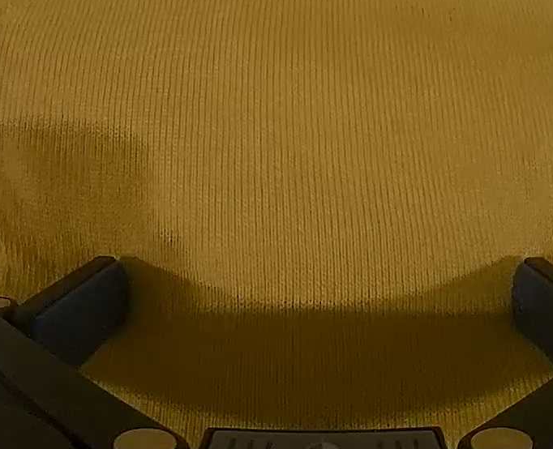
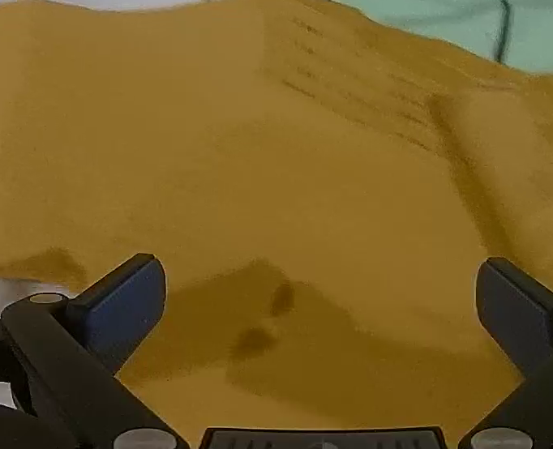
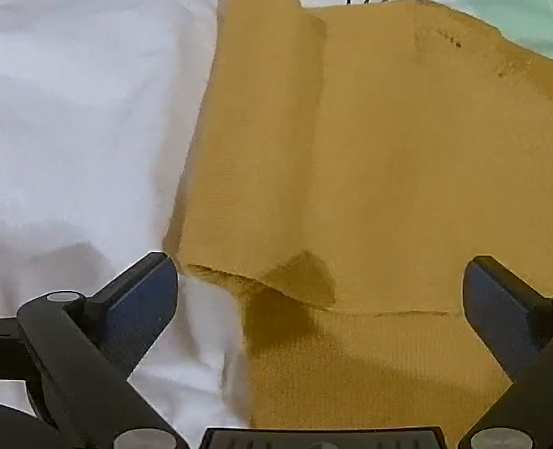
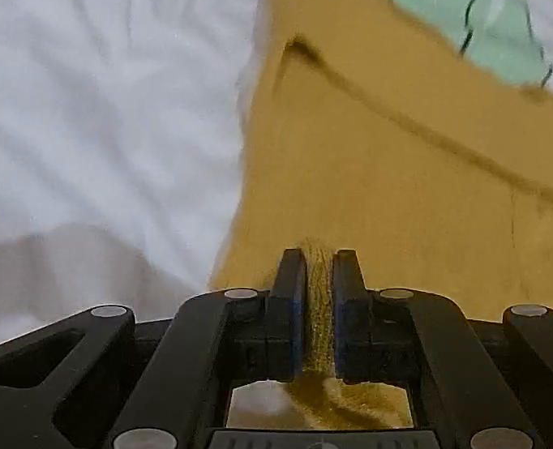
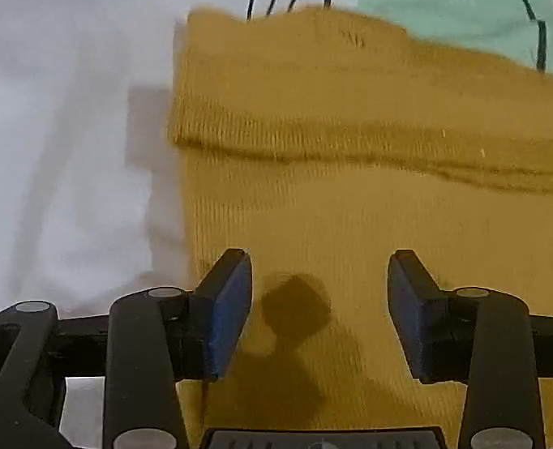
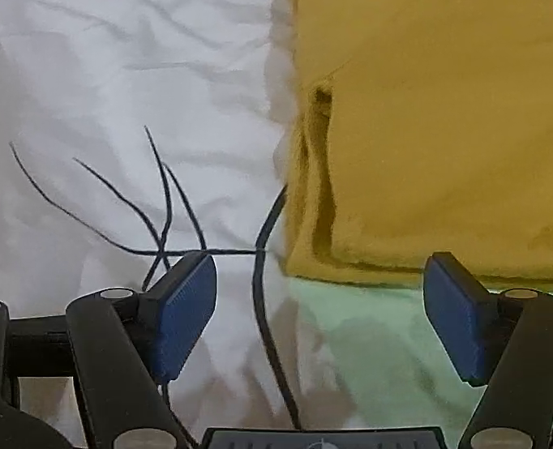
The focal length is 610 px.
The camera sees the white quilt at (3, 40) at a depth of 275 mm.
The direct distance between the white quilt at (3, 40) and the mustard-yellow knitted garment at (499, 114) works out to 242 mm.
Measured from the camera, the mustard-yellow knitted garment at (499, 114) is 241 mm away.
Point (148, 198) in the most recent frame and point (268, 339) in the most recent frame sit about 80 mm from each other.
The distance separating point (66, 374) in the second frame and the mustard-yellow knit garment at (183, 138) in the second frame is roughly 173 mm.
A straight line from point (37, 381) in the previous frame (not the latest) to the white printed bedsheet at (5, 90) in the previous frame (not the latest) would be 181 mm long.
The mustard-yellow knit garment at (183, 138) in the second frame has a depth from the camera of 243 mm.
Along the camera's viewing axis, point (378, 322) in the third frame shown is 201 mm out.
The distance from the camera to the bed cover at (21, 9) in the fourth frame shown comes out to 264 mm.
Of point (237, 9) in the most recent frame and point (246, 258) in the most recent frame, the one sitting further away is point (237, 9) in the most recent frame.
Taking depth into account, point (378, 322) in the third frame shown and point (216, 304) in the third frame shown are 54 mm apart.
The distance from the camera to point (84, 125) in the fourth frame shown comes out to 254 mm.
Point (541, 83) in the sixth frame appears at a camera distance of 250 mm.
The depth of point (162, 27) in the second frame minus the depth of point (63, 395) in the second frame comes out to 197 mm.
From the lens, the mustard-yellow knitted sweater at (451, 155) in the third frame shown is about 242 mm away.
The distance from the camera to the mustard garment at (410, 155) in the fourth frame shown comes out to 372 mm.
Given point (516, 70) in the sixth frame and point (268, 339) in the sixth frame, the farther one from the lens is point (516, 70) in the sixth frame.
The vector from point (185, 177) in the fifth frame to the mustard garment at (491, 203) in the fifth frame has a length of 117 mm.
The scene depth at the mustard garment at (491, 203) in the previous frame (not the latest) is 224 mm.
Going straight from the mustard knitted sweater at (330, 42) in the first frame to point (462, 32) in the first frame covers 36 mm.
